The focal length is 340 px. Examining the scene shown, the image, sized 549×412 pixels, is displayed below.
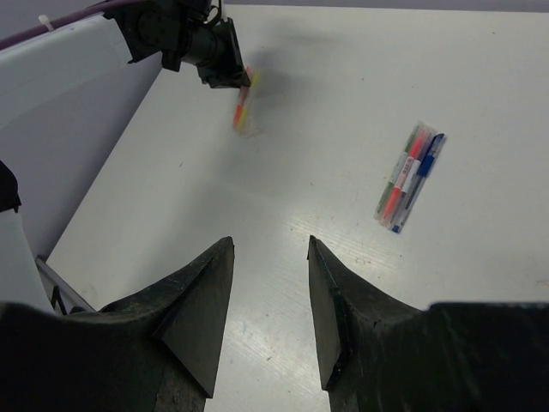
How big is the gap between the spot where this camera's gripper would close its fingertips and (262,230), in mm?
376

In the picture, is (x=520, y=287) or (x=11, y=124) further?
(x=11, y=124)

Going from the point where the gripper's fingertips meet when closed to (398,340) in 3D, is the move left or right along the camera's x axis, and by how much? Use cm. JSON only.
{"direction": "right", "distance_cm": 1.9}

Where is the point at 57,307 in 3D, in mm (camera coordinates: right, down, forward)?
(-435, 201, 649)

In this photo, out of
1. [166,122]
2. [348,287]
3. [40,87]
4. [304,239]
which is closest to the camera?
[348,287]

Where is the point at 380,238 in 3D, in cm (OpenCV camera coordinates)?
(13.1, 4.5, 44.6)

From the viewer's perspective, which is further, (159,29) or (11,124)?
(11,124)

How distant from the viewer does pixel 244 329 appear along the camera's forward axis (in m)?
0.481

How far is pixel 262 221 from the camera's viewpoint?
1.739ft

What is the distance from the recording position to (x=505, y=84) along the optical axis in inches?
17.60

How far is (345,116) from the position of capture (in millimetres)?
534

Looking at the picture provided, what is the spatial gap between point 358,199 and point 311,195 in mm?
71

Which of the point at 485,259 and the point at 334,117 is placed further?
the point at 334,117

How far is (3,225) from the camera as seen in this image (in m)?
0.363

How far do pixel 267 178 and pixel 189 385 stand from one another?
18.98 inches

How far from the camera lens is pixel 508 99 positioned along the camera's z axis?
438 mm

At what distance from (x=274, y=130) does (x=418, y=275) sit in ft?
1.079

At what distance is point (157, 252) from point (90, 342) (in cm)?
59.0

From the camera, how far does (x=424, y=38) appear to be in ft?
1.720

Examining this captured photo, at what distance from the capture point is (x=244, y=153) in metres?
0.595

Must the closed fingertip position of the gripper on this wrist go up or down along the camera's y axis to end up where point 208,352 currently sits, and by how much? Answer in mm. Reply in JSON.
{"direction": "down", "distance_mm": 25}

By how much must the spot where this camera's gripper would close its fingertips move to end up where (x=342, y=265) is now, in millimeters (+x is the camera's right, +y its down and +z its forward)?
(24, 0, -45)

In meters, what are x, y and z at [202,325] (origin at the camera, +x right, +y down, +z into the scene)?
(-0.021, 0.033, 0.091)

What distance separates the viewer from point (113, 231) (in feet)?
2.179

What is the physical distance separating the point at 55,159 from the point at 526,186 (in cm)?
82.3

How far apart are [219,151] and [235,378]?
377 mm

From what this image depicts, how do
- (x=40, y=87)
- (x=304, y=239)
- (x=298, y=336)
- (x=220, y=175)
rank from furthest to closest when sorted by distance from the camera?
(x=220, y=175) → (x=304, y=239) → (x=298, y=336) → (x=40, y=87)
